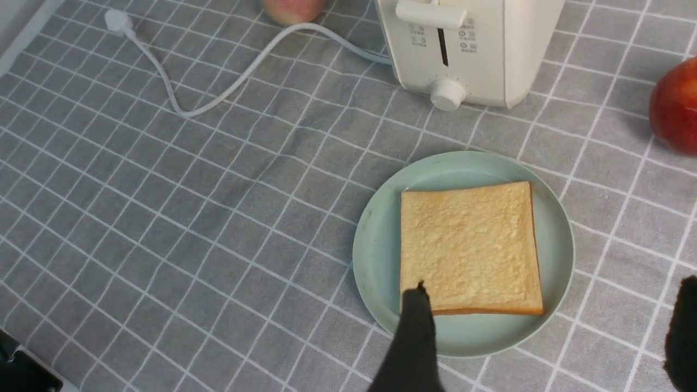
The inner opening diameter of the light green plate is 17.5 centimeters.
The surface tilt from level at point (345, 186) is 0°.
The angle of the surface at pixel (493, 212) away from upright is 89°.
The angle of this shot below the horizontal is 58°.
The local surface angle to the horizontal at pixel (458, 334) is 7°.
